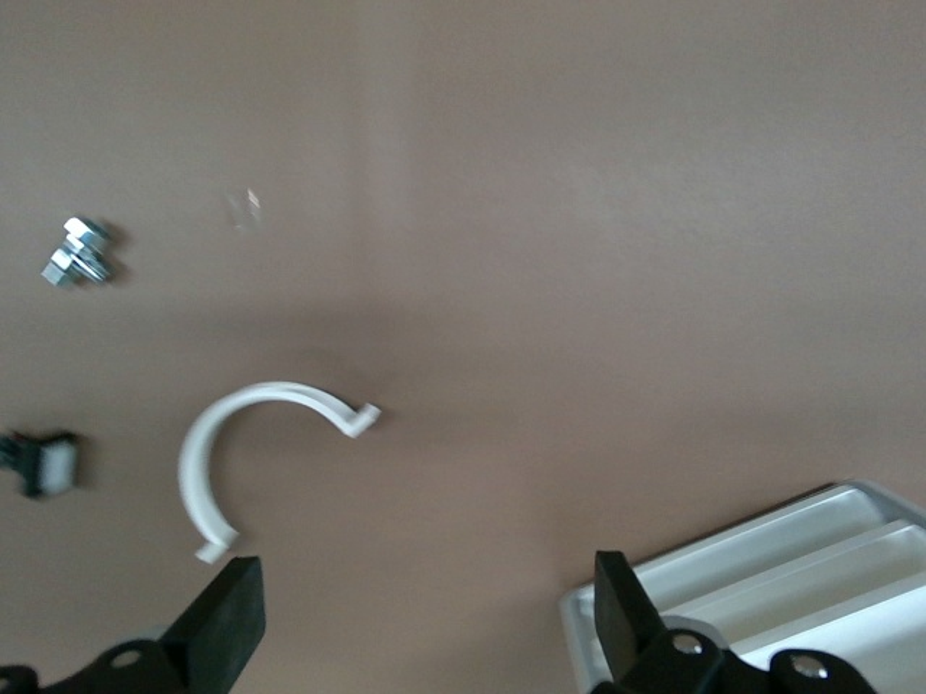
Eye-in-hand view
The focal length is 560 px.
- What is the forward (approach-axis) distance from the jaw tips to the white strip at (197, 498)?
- about 0.298 m
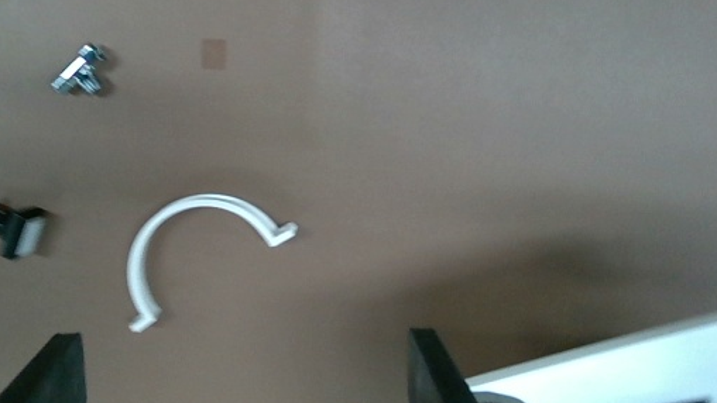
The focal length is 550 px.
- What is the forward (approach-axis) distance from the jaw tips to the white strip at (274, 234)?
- about 0.382 m
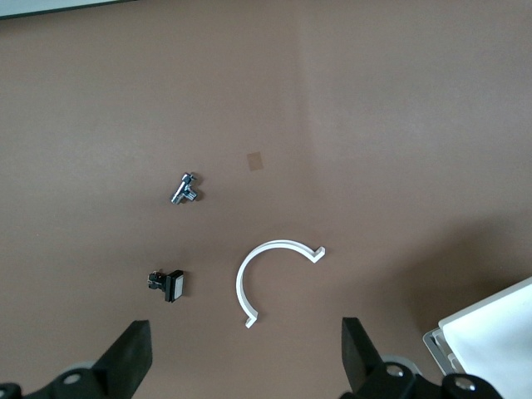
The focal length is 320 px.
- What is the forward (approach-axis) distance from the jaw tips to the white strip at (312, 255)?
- about 0.384 m
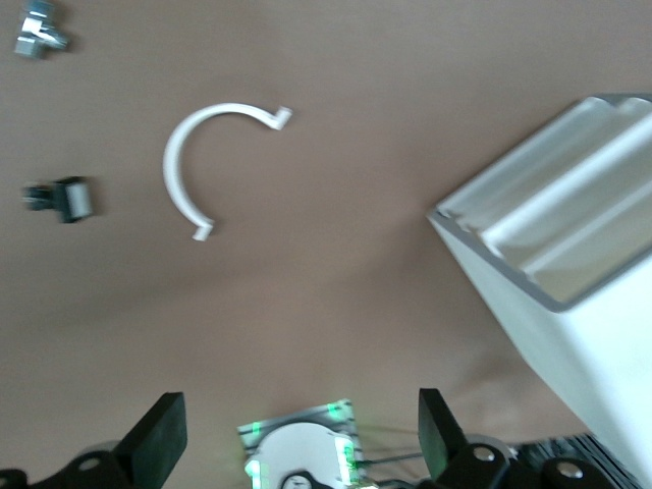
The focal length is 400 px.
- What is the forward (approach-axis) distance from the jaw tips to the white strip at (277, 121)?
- about 0.323 m
